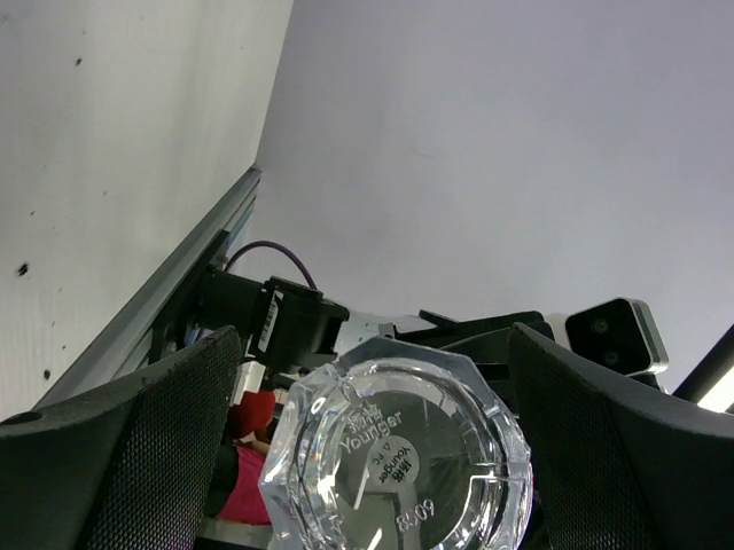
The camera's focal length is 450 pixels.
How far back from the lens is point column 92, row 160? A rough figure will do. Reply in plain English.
Relative to the camera, point column 92, row 160 sits at a depth of 19cm.
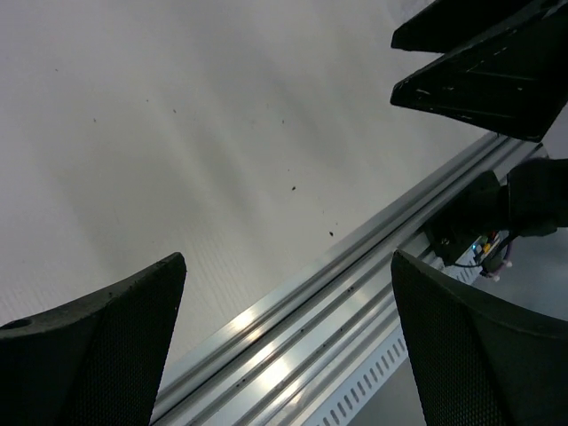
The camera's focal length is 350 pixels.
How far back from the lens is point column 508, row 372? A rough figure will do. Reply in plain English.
Relative to the camera, point column 508, row 372 sits at a depth of 7cm.
